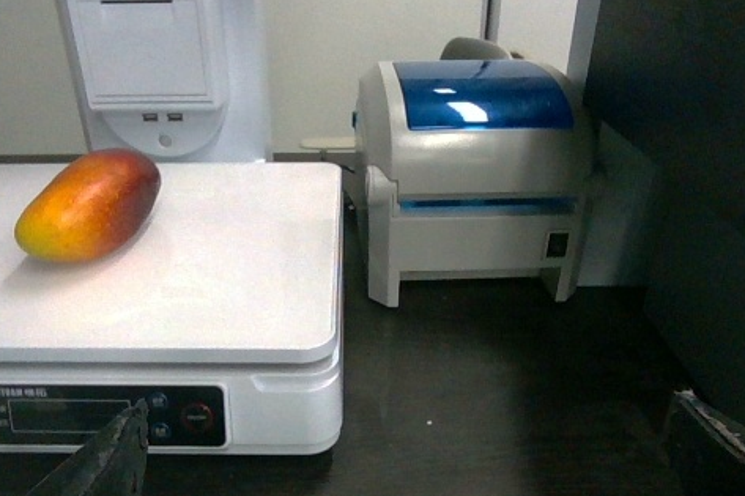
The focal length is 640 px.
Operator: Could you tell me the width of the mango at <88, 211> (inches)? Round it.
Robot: The mango at <88, 211>: about 2in.
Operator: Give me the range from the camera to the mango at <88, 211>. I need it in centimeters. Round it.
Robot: Somewhere near 39cm.
